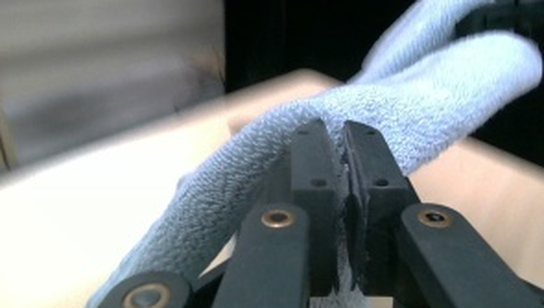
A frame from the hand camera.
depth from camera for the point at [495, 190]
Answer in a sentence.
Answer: The point at [495, 190] has a depth from the camera of 0.52 m.
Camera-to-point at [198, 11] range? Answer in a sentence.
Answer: From where the picture was taken, the point at [198, 11] is about 1.84 m away.
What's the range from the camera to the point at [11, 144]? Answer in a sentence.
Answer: Seen from the camera, the point at [11, 144] lies at a depth of 1.47 m.
